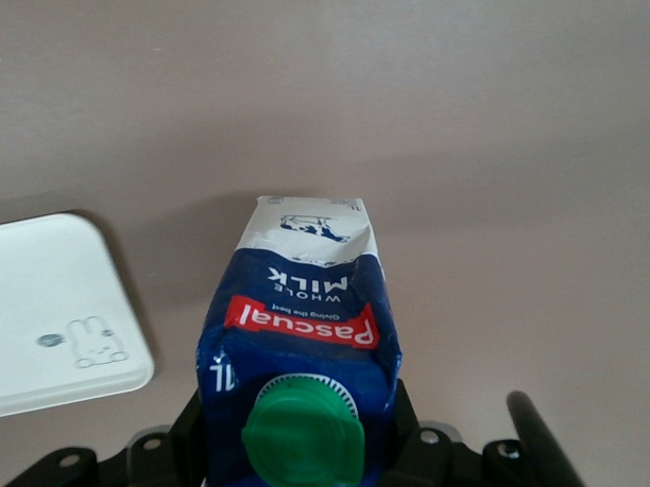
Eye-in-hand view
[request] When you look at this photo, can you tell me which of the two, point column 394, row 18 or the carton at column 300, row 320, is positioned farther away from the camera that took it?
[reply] point column 394, row 18
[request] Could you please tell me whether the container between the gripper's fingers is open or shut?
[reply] Shut, with its cap on.
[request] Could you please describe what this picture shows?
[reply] A blue and white Pascual whole milk carton with a green cap is between the black fingers of a gripper, with a flat white object bearing a rabbit drawing to its left on a plain pale surface.
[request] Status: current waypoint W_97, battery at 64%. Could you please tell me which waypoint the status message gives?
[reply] The current waypoint is W_97.
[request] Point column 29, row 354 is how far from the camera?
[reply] about 45.7cm
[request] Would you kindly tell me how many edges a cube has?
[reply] Twelve edges.
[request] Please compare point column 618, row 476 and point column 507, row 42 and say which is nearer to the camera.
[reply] point column 507, row 42
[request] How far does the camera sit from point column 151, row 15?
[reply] about 35.2cm
